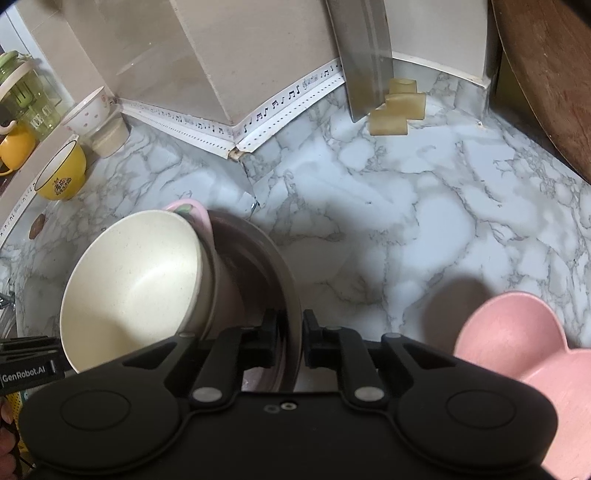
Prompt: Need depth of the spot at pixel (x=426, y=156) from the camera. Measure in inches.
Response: about 9.5 inches

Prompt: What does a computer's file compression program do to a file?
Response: Reduces its storage size

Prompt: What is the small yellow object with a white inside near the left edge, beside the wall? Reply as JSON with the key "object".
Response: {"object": "bowl"}

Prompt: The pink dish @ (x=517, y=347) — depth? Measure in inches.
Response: about 4.3 inches

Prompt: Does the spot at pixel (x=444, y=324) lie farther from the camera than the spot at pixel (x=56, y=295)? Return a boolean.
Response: false

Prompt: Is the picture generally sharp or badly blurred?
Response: Generally sharp

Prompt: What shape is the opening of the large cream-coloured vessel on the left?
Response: Its opening is round.

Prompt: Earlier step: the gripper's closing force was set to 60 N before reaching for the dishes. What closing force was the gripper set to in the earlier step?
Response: The gripper's closing force was set to 60 N.

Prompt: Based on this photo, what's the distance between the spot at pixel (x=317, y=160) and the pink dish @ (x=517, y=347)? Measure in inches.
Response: about 9.5 inches

